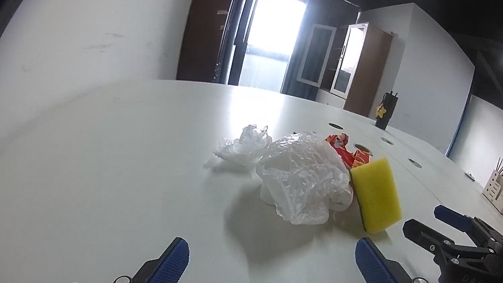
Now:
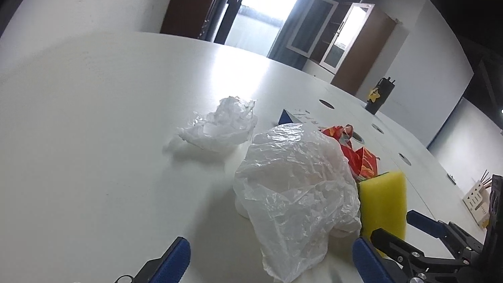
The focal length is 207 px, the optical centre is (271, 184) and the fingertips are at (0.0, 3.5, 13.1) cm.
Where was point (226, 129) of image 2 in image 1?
[249, 147]
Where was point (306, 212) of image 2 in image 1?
[302, 180]
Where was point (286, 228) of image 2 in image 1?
[290, 190]
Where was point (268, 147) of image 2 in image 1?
[276, 147]
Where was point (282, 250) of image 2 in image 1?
[288, 203]
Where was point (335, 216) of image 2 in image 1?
[326, 186]
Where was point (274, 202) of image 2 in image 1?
[280, 174]
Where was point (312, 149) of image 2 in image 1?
[305, 145]
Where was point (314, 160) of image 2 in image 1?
[306, 150]
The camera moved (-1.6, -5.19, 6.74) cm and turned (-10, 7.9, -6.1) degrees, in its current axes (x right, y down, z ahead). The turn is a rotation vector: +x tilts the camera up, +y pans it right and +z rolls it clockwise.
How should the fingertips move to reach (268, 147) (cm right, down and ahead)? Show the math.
In image 1: (276, 147)
Lens distortion: small
Corrected for the turn = (276, 147) rotated by (10, -7.9, 6.1) degrees = (253, 107)
Shift in y = 107 − 147 = -40 px
Pixels from centre = 107 − 184 = -77 px
Depth = (focal length × move down − pixels from centre × move ahead) ÷ shift = (207 × (-5.19) − (-77) × 6.74) ÷ (-40) = (-1074.33 − (-518.98)) ÷ (-40) = -555.35 ÷ (-40) = 13.9 cm
Right of the camera = (x − centre x) × depth ÷ focal length = (268 − 271) × 13.9 ÷ 207 = -0.2 cm
Down from the camera = (y − centre y) × depth ÷ focal length = (147 − 184) × 13.9 ÷ 207 = -2.5 cm
From the fingertips = (right, down, depth) − fingertips = (-0.2, -2.5, 13.9) − (0.0, 3.5, 13.1) = (-0.2, -6.0, 0.8) cm
Is that point where the fingertips would close? no
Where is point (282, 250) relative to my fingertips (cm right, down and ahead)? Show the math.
In image 1: (288, 203)
Lens distortion: small
Corrected for the turn = (288, 203) rotated by (10, -7.9, 6.1) degrees = (259, 167)
Shift in y = 167 − 250 = -83 px
Pixels from centre = 167 − 184 = -17 px
Depth = (focal length × move down − pixels from centre × move ahead) ÷ shift = (207 × (-5.19) − (-17) × 6.74) ÷ (-83) = (-1074.33 − (-114.58)) ÷ (-83) = -959.75 ÷ (-83) = 11.6 cm
Right of the camera = (x − centre x) × depth ÷ focal length = (282 − 271) × 11.6 ÷ 207 = 0.6 cm
Down from the camera = (y − centre y) × depth ÷ focal length = (250 − 184) × 11.6 ÷ 207 = 3.7 cm
From the fingertips = (right, down, depth) − fingertips = (0.6, 3.7, 11.6) − (0.0, 3.5, 13.1) = (0.6, 0.2, -1.5) cm
Is that point where the fingertips would close? yes
